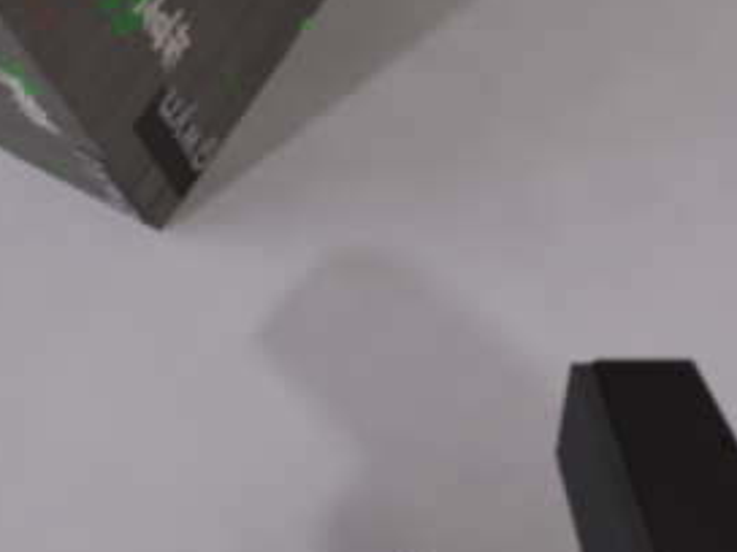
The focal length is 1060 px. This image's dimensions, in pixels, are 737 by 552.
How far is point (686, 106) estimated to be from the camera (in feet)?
0.466

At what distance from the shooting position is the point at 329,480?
12.9 cm

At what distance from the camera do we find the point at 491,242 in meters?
0.138

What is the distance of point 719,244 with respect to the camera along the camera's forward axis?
13.3 centimetres
